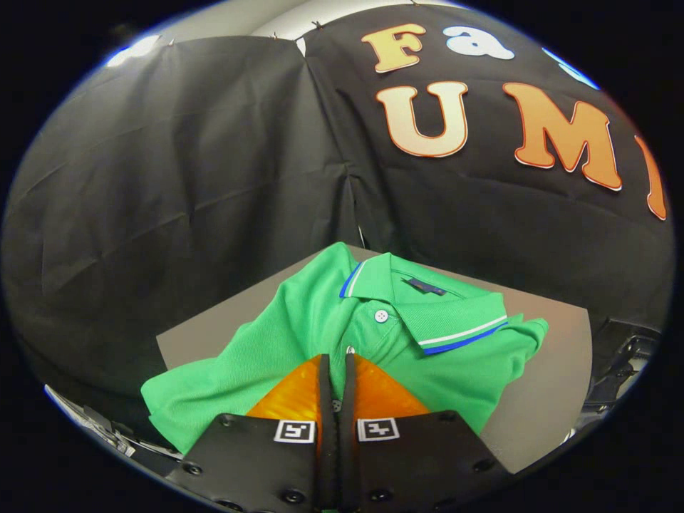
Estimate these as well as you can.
Q1. I want to know how far the surface at x=416, y=239 is from the camera. (Unit: centimeters)
A1. 97.3

Q2. Which one is closer up, the surface at x=349, y=118 or the surface at x=396, y=350?
A2. surface at x=396, y=350

Q3. Less than 200 centimetres between the lens and the surface at x=272, y=118?
A3. Yes.

Q4. depth of the surface at x=182, y=295
(Unit: centimeters)
A4. 65.0

